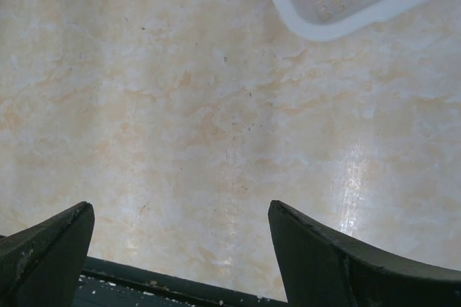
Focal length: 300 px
To center the gripper on the white basket located at 317,22, go left or right? Answer: I'd say right.
how far do I still have to push forward to be even with the white basket located at 317,22 Answer: Approximately 16.9 cm.
